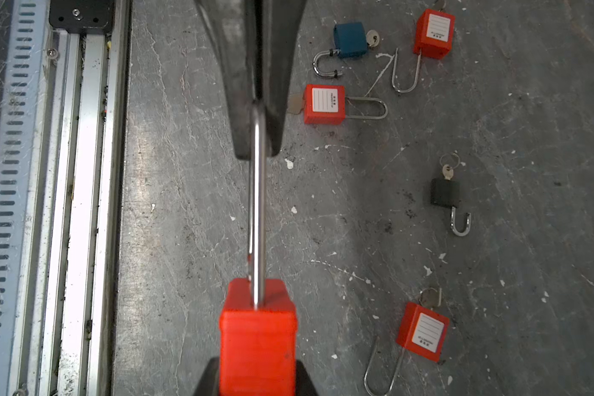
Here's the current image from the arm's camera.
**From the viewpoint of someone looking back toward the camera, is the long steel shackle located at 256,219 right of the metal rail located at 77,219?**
no

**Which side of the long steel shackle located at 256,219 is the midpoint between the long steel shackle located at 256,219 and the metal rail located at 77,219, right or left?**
left

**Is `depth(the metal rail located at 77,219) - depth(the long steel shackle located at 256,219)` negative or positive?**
positive

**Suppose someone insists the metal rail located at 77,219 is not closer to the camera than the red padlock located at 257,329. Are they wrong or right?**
right

